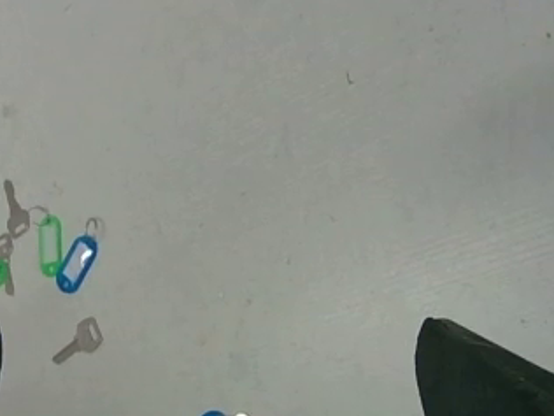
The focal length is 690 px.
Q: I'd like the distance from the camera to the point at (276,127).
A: 44.6 cm
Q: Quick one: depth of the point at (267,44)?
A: 45.9 cm
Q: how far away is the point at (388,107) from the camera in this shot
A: 41.1 cm
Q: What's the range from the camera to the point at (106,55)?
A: 53.1 cm
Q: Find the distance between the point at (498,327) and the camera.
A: 36.4 cm
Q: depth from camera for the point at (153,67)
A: 50.5 cm
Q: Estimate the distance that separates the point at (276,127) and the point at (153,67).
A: 11.9 cm
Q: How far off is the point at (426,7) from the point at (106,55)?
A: 25.0 cm
